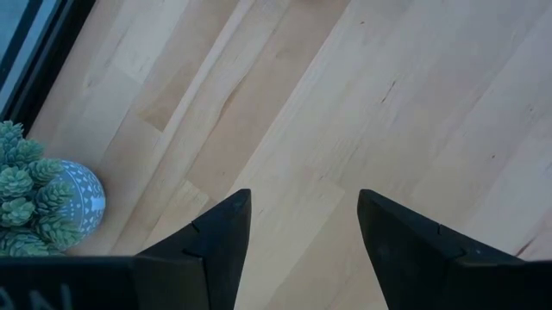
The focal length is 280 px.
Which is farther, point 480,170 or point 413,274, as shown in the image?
point 480,170

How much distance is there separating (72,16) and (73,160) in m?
0.156

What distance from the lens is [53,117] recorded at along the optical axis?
316 millimetres

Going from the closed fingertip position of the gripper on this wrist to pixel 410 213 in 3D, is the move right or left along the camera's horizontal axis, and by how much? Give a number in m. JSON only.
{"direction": "right", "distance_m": 0.030}

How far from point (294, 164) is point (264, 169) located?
30 millimetres

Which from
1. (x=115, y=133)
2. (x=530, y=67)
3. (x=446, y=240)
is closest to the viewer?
(x=446, y=240)

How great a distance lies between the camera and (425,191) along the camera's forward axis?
0.802ft

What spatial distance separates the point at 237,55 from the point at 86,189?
7.79 inches

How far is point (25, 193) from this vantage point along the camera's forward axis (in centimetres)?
21.0

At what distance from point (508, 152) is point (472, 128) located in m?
0.035

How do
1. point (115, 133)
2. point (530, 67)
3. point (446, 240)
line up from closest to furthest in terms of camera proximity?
point (446, 240) → point (530, 67) → point (115, 133)

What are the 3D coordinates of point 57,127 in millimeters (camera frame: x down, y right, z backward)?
(-35, -252, -315)

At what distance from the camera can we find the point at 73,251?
31.4 centimetres

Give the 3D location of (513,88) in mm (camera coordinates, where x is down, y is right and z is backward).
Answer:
(-58, 197, -231)

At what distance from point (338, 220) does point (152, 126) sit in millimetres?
213

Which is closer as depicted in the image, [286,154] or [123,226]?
[286,154]

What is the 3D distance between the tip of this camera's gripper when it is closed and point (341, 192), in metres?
0.157

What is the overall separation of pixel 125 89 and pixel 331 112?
0.720 ft

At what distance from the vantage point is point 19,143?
23.3cm

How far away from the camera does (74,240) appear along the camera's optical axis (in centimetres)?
23.1

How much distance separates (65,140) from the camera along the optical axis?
0.314 metres

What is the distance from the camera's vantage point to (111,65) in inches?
11.83

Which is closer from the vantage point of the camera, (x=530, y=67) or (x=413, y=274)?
(x=413, y=274)

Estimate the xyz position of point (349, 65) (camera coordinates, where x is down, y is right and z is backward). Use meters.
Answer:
(-0.085, 0.065, -0.255)

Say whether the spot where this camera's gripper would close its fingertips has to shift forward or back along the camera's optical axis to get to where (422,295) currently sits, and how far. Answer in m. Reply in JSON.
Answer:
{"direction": "back", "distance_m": 0.043}

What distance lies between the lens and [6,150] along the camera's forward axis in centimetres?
22.4

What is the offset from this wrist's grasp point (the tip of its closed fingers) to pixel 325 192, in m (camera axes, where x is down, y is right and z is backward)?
(0.014, 0.034, -0.151)
